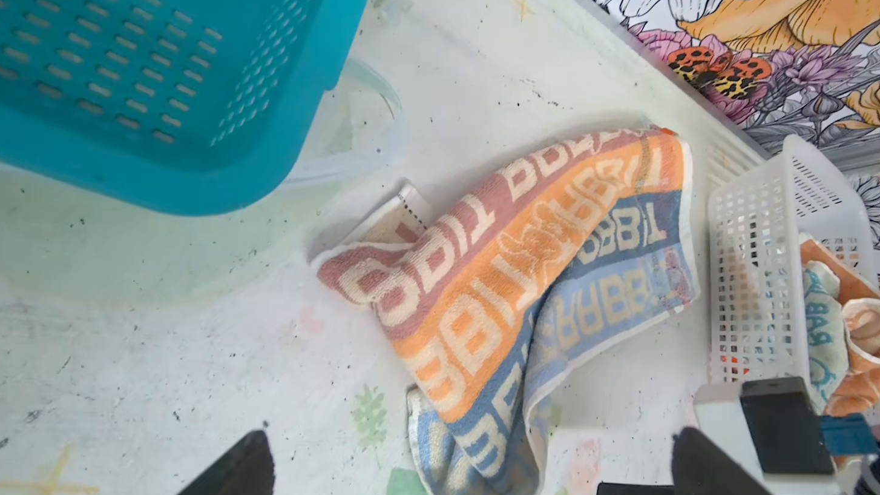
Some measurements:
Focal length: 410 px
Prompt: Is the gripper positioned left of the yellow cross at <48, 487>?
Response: nope

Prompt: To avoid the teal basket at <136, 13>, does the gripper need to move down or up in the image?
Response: down

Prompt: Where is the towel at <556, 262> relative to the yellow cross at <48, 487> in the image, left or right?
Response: right

